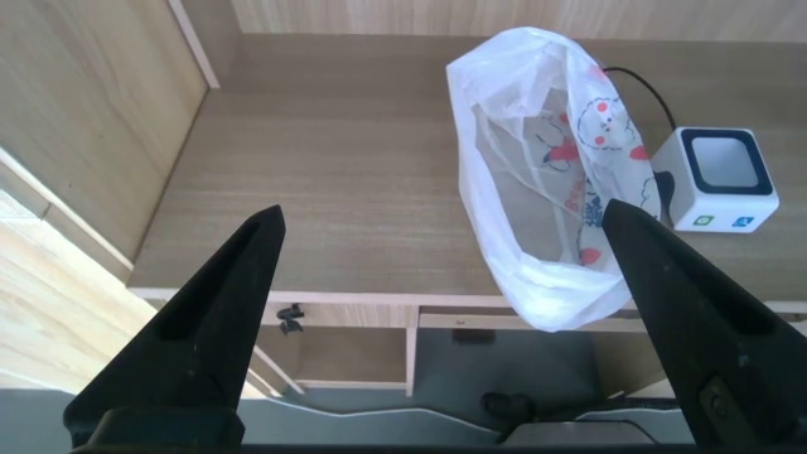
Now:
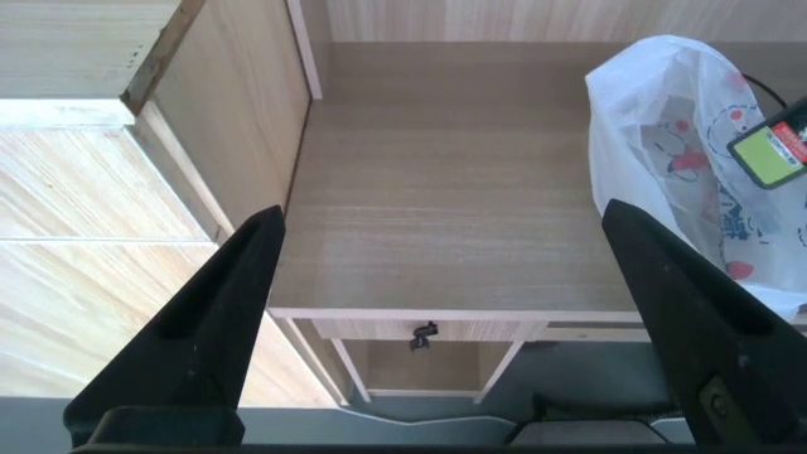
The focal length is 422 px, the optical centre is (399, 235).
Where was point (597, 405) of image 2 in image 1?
[528, 398]
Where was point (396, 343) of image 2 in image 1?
[328, 335]
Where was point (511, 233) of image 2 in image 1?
[377, 219]
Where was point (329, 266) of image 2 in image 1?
[193, 248]
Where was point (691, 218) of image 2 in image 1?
[556, 207]
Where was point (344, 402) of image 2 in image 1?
[276, 393]
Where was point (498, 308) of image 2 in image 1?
[349, 290]
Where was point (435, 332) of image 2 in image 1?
[301, 314]
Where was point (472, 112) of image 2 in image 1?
[364, 103]
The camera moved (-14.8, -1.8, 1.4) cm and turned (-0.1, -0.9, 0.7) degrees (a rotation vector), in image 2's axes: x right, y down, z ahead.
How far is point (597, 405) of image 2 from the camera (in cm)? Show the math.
In image 1: (528, 398)
Lens distortion: small
Without the rotation = (528, 398) rotated by (0.1, 0.9, -0.7) degrees = (537, 396)
Shift in x = 537 - 597 = -60 px
Pixels from centre = 537 - 399 = 138 px
Depth = (focal length * move right - pixels from centre * move ahead) / shift = (422 * (-14.8) - 138 * 1.4) / (-60) = (-6245.6 - 193.2) / (-60) = -6438.8 / (-60) = 107.3 cm
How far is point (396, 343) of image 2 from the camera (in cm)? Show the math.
In image 1: (328, 335)
Lens distortion: small
Without the rotation = (328, 335) rotated by (0.1, 0.9, -0.7) degrees = (336, 335)
Shift in x = 336 - 396 = -60 px
Pixels from centre = 336 - 399 = -63 px
Depth = (focal length * move right - pixels from centre * move ahead) / shift = (422 * (-14.8) - (-63) * 1.4) / (-60) = (-6245.6 - (-88.2)) / (-60) = -6157.4 / (-60) = 102.6 cm
